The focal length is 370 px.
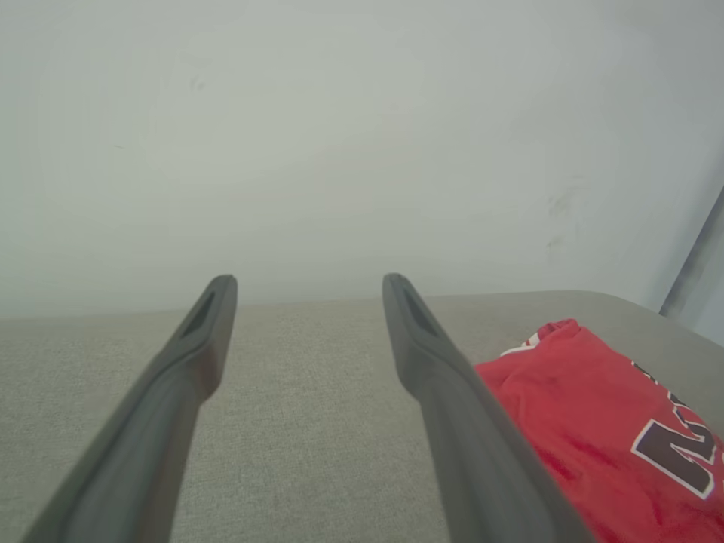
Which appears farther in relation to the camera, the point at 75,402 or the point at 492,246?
the point at 492,246

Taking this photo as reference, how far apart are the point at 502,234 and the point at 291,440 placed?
652 millimetres

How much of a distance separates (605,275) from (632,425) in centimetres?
81.4

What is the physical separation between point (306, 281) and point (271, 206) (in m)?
0.15

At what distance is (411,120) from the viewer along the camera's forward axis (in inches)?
24.10

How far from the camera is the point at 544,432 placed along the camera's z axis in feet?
0.94

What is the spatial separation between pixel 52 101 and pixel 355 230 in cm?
47.5

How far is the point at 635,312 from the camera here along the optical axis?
606 mm

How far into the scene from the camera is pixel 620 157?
824mm

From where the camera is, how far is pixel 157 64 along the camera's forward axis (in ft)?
1.47

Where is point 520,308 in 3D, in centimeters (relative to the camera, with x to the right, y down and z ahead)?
(22.1, 5.2, 54.6)

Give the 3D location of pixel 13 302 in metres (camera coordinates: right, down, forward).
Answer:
(-0.530, 0.048, 0.496)

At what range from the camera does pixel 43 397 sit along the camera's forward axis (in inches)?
10.20

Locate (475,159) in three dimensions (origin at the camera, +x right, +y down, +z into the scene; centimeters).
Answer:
(20.4, -20.4, 68.9)

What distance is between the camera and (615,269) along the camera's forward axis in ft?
3.20

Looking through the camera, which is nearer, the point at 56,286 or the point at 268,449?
the point at 268,449

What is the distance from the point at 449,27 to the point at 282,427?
611mm

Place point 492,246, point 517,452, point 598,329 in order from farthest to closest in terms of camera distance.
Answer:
point 492,246
point 598,329
point 517,452

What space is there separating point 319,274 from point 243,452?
1.422 ft

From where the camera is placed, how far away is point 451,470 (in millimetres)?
66

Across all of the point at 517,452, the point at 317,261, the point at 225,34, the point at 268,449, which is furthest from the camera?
the point at 317,261

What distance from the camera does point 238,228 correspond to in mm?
577

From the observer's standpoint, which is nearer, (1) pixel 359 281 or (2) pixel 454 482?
(2) pixel 454 482
